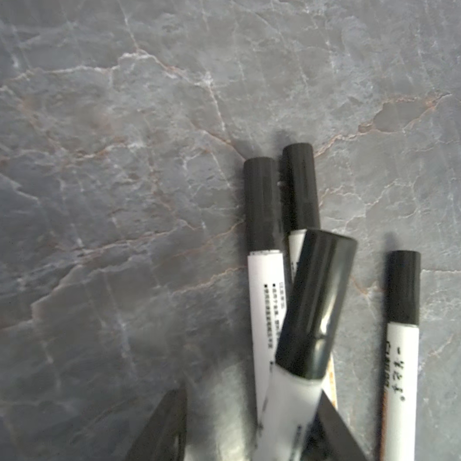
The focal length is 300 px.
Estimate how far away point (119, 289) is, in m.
0.099
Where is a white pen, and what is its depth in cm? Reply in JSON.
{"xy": [404, 267], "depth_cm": 14.7}
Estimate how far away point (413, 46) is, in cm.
18.3
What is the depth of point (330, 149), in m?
0.146
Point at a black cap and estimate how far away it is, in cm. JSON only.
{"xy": [302, 355], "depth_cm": 7.2}
